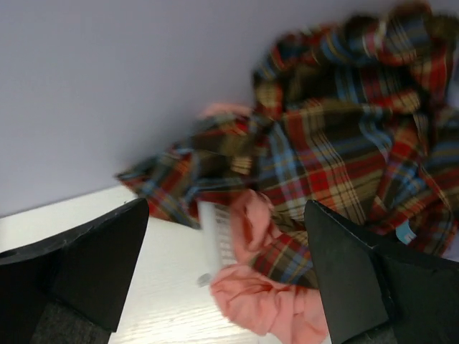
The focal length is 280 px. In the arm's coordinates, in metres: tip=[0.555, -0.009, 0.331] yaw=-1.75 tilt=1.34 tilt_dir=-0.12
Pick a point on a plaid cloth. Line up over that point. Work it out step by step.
Plaid cloth: pixel (351, 129)
Spot straight below the gripper: (268, 255)
Error right in the picture: about 0.098 m
Error up in the picture: about 0.125 m
Picture right, in the arm's axes = (cos(yaw), sin(yaw)) = (cos(-1.75), sin(-1.75)) = (-0.178, -0.984)
Picture up, in the arm's axes = (-sin(yaw), cos(yaw)) = (0.984, -0.178)
Move = error right * picture right + error up * picture up = 0.098 * (-0.178, -0.984) + 0.125 * (0.984, -0.178) = (0.106, -0.119) m
New position = tip + move = (0.555, -0.009) + (0.106, -0.119) = (0.661, -0.128) m
Distance to move = sqrt(0.106^2 + (-0.119)^2) = 0.159 m
Already lined up (within 0.02 m)? 0.159 >= 0.02, so no
